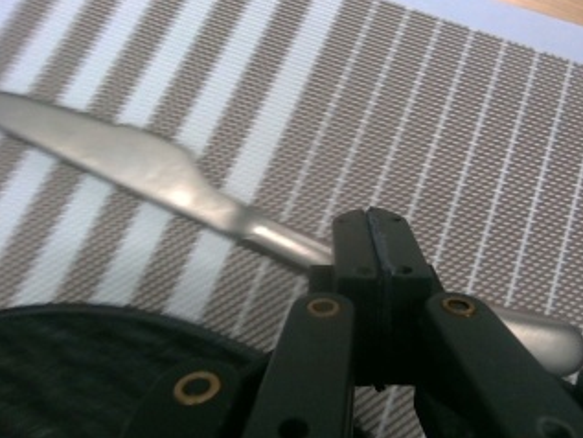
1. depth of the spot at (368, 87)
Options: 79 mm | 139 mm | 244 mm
139 mm
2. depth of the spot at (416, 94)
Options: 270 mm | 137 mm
137 mm
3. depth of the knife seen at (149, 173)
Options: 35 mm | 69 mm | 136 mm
136 mm
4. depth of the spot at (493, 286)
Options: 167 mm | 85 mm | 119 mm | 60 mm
119 mm
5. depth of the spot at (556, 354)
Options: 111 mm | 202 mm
111 mm
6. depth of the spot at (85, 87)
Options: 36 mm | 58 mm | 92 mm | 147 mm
147 mm
